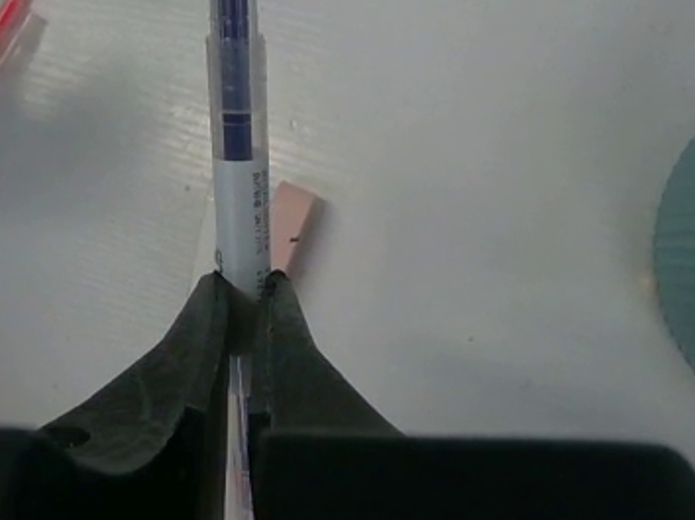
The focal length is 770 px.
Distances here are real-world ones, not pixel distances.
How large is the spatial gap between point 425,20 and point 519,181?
0.077 meters

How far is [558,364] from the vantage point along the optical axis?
317 mm

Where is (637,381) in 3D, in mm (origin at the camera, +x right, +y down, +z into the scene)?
(112, 47, 316)

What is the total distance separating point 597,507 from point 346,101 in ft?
0.966

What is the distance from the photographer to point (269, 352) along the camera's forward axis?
0.337 feet

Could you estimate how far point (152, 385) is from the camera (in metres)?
0.090

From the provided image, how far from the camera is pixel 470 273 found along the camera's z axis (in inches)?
12.49

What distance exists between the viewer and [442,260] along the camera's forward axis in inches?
12.50

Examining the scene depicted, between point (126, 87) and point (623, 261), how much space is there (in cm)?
21.7

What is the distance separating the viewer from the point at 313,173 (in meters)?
0.319

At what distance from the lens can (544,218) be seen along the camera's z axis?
316 millimetres

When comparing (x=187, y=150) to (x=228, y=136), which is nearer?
(x=228, y=136)

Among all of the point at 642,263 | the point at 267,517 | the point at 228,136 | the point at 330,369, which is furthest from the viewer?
the point at 642,263

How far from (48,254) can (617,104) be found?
0.803 feet

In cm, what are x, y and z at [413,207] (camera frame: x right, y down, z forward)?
(2.6, -2.2, 31.8)

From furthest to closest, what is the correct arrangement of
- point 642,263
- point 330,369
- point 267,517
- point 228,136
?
1. point 642,263
2. point 228,136
3. point 330,369
4. point 267,517

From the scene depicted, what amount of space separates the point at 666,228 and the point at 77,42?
24.7cm

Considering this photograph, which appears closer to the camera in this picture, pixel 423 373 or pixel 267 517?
pixel 267 517

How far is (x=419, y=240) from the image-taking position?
1.043 ft

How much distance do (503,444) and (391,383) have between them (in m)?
0.288

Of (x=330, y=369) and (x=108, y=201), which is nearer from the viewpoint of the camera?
(x=330, y=369)

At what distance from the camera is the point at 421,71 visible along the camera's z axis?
31.6 centimetres

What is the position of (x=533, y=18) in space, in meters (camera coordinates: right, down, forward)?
(0.075, -0.099, 0.314)
